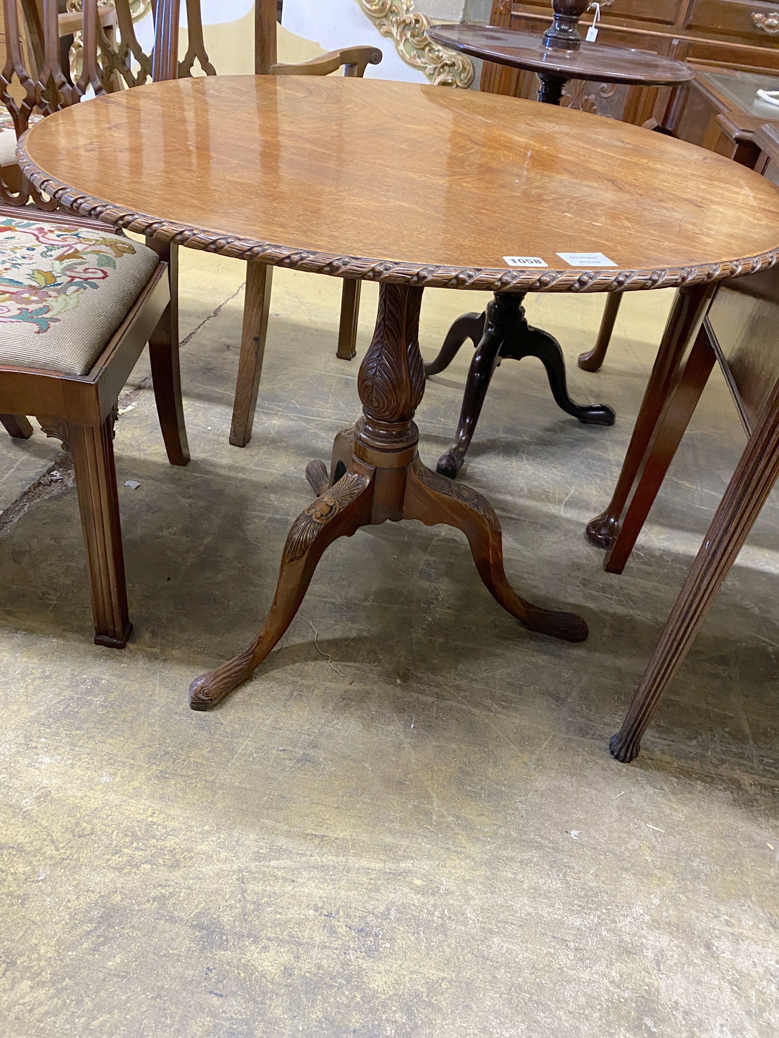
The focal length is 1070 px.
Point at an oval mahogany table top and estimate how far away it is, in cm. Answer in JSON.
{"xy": [562, 60], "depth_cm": 202.3}
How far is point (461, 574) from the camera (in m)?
1.941
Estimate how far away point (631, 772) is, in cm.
162.7
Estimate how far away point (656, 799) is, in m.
1.594
